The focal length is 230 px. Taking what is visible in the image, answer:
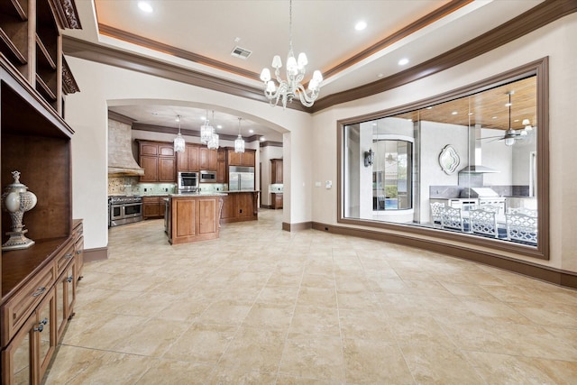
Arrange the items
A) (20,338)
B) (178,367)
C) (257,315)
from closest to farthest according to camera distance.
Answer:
(20,338) → (178,367) → (257,315)

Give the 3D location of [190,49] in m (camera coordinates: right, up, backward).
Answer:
(-1.71, 2.51, -4.12)

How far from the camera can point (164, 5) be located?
3.08 metres

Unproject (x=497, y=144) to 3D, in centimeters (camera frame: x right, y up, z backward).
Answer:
(462, 106, -520)

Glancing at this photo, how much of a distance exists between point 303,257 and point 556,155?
11.5 feet

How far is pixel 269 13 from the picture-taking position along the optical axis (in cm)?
322

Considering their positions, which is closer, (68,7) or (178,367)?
(178,367)

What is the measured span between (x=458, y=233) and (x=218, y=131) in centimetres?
861

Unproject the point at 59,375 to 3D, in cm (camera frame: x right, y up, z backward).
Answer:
(-144, -115, -147)

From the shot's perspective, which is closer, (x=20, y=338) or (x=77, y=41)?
(x=20, y=338)

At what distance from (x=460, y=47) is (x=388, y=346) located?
4.29 metres

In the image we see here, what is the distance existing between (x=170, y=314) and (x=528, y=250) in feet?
14.1

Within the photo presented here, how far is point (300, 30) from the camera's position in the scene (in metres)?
3.59

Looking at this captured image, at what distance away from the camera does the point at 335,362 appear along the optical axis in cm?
158

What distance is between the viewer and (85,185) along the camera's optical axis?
11.8ft

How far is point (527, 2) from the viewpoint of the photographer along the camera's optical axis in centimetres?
276

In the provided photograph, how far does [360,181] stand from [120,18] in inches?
213

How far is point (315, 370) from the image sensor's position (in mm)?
1521

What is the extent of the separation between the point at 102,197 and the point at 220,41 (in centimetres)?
314

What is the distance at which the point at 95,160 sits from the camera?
363 centimetres

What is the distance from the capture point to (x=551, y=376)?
147 centimetres

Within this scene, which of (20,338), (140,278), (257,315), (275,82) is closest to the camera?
(20,338)

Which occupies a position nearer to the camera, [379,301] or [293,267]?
[379,301]
